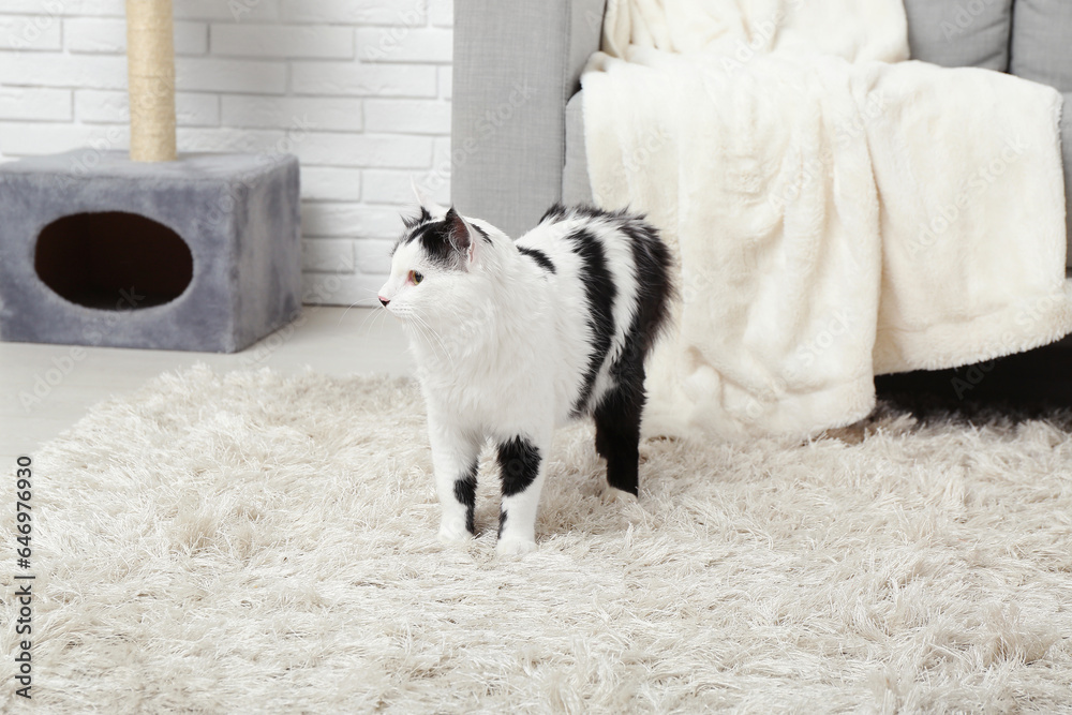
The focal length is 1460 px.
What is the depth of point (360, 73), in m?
1.915
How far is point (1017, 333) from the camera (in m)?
1.366
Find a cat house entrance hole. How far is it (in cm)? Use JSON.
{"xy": [113, 261], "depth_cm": 197.4}
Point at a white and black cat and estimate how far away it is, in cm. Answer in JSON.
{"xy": [526, 345], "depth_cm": 111.8}
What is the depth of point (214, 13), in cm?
189.5
